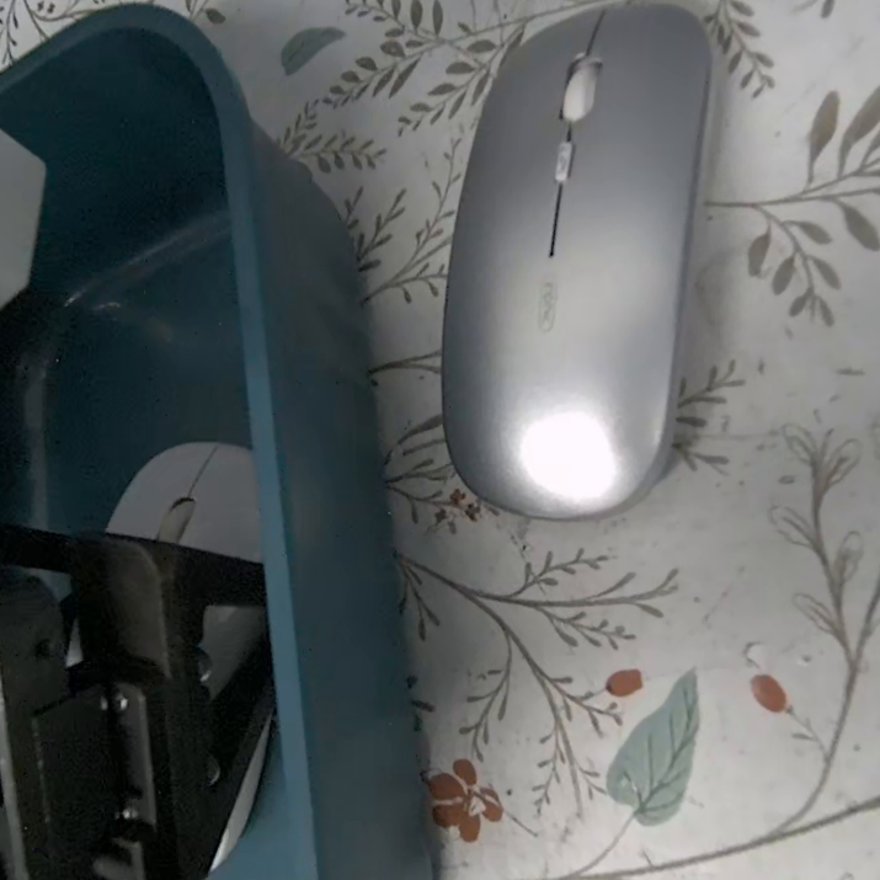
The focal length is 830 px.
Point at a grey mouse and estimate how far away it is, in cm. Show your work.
Location: (587, 154)
Edges: (452, 243), (687, 272)
Size in pixels = √((687 − 452)² + (272 − 243)²) = 237 px
Actual size ≈ 5.5 cm
Depth = focal length × actual size / size in pixels = 830 × 5.5 / 237 = 19.3 cm
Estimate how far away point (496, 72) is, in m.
0.221
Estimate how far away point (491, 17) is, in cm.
22.3
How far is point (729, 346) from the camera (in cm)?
18.7
